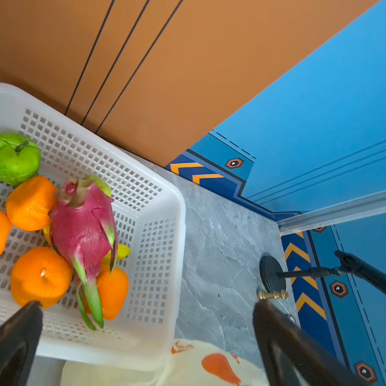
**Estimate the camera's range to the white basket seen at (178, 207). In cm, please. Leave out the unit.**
40.5

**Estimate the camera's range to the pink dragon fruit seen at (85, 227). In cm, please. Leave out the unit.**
24.8

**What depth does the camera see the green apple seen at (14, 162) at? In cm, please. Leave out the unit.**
25.3

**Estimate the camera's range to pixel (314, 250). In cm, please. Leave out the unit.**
88.0

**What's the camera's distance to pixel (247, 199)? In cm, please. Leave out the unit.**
77.9

